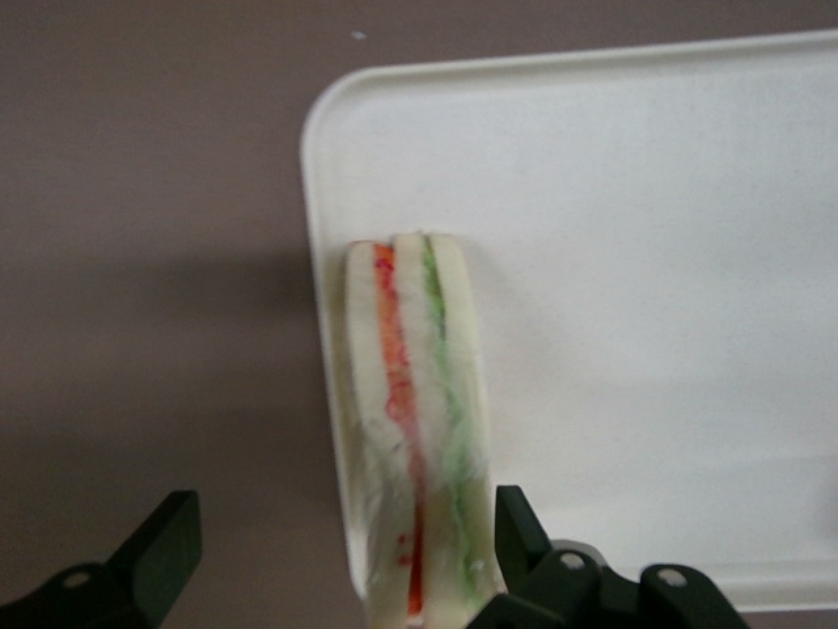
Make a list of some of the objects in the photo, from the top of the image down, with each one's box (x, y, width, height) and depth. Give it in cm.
1. white rectangular tray: [302, 31, 536, 578]; 22.5 cm
2. wrapped sandwich: [346, 233, 154, 396]; 17.4 cm

